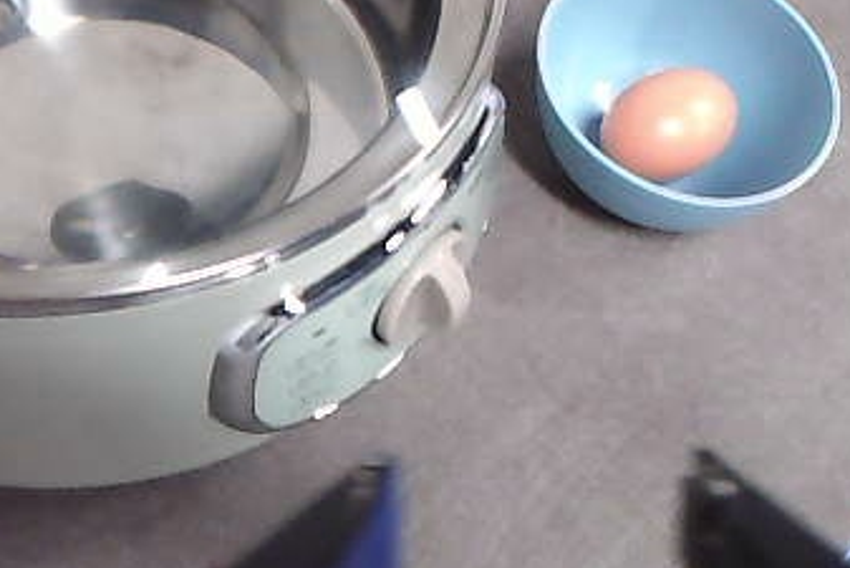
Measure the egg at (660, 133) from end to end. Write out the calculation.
Physical span ≈ 5.0 cm
Opposite edges: (626, 168), (718, 75)
Apparent span = sqrt((718 - 626)^2 + (168 - 75)^2) = 131 px
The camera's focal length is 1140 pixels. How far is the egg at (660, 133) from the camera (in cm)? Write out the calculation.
Distance = focal length * physical span / apparent span = 1140 * 5.0 / 131 = 43.5 cm
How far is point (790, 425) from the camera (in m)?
0.427
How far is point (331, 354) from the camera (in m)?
0.309
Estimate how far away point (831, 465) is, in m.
0.422
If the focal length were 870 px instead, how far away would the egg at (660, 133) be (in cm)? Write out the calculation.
Distance = focal length * physical span / apparent span = 870 * 5.0 / 131 = 33.2 cm
